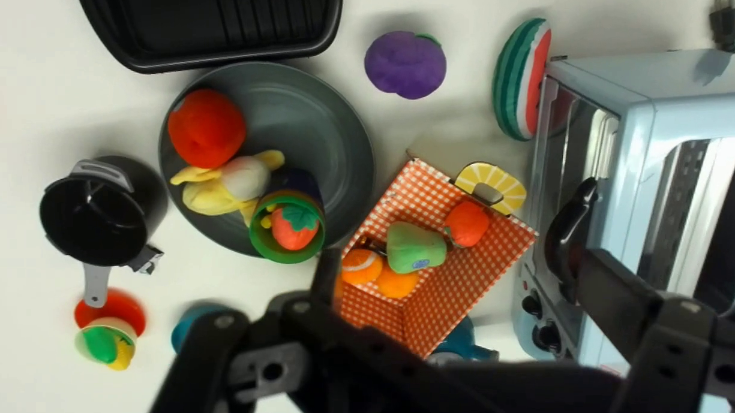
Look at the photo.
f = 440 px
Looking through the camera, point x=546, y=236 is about 0.404 meters away.
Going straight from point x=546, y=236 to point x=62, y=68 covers 0.539 meters.
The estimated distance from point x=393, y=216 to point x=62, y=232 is 0.389 meters.
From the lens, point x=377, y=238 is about 0.589 meters away.
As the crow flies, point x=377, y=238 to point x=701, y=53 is 0.417 meters.
